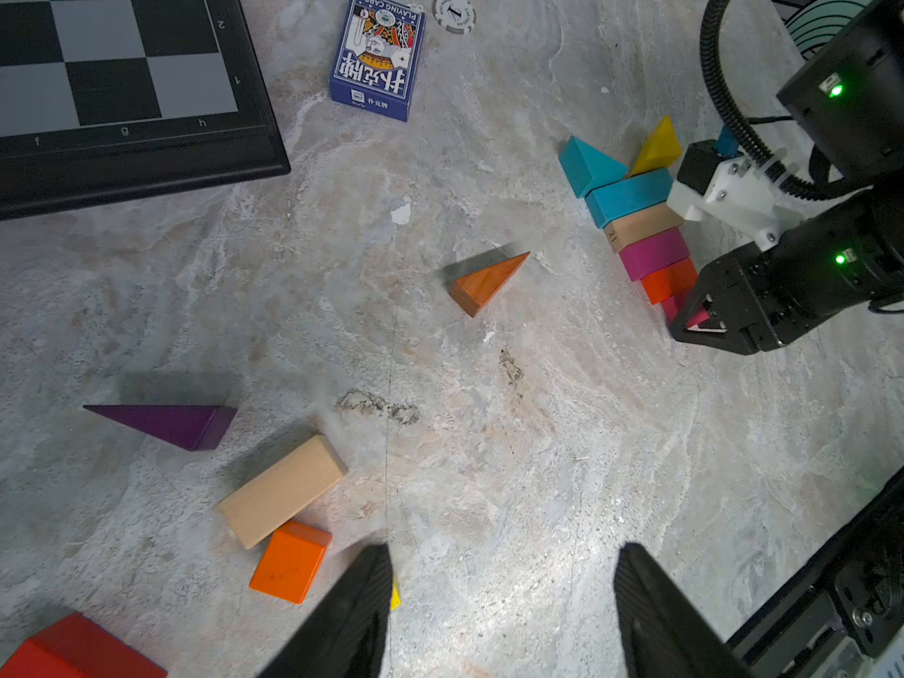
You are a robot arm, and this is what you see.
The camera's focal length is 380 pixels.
The red block at (72,651) is the destination. Which way should the orange cube at (283,577) be pushed: left or right?
left
After a forward step of 2 inches, would the gripper's fingertips sit beyond the orange cube at (283,577)? Reply YES or NO.
NO
